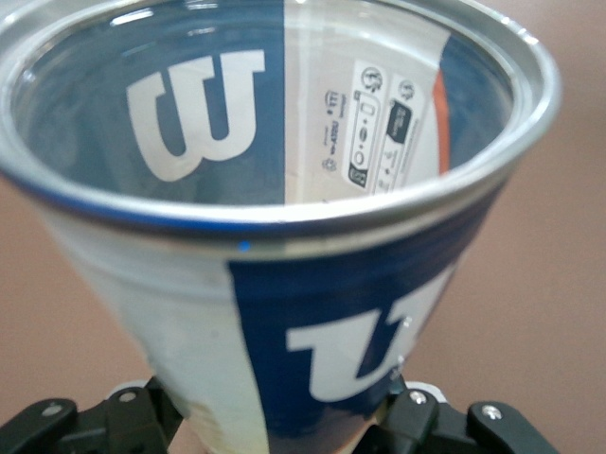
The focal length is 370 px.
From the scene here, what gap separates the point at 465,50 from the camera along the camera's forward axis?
118 millimetres

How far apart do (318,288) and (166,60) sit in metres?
0.11

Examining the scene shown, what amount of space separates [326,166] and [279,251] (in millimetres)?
105

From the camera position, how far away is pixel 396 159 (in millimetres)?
146

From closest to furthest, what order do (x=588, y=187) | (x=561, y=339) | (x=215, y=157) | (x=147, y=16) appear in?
(x=147, y=16) → (x=215, y=157) → (x=561, y=339) → (x=588, y=187)

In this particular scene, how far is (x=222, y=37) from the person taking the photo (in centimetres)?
13.9

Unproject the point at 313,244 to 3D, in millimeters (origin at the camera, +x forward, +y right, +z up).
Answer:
(67, 1, -2)

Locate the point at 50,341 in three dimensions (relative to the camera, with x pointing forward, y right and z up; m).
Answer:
(0.223, -0.157, -0.068)

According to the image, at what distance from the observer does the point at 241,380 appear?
8.6 centimetres

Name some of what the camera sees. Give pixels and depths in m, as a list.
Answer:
- can [284, 235]: 0.065 m

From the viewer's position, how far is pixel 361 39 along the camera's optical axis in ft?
0.45

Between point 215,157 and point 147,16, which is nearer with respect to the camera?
point 147,16

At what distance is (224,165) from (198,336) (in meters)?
0.10

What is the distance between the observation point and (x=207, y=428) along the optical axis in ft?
0.37

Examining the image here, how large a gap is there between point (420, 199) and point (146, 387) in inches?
4.10

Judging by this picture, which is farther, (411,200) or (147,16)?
(147,16)

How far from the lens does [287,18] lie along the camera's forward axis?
139mm

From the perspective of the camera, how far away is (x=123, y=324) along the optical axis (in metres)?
0.23
